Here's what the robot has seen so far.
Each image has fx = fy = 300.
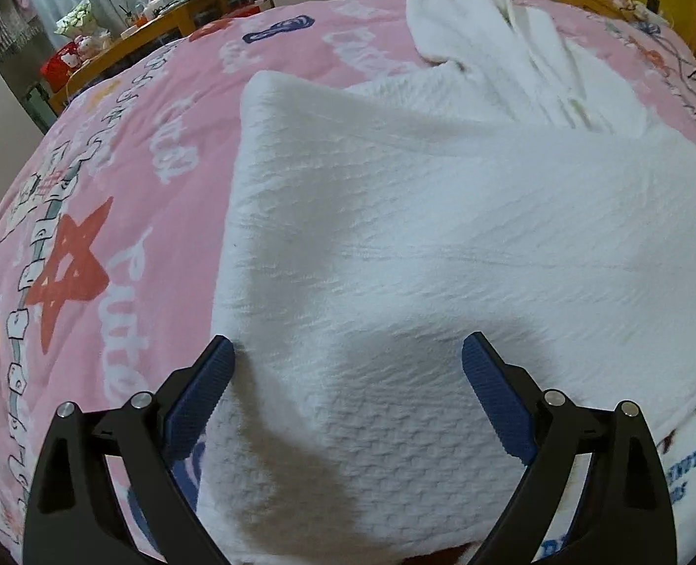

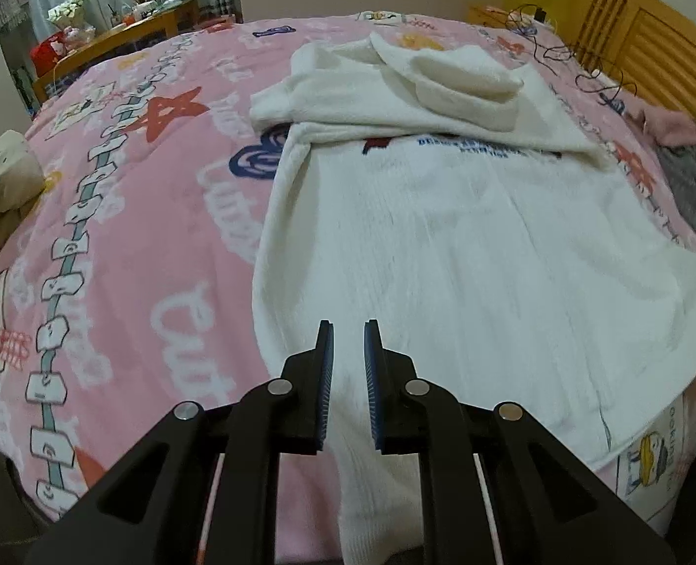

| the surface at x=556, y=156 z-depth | 367 mm |
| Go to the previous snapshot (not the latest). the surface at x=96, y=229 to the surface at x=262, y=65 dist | 260 mm |
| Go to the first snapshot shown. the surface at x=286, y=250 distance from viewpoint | 138 mm |
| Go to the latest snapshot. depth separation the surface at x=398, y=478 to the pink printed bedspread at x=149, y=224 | 85 mm |
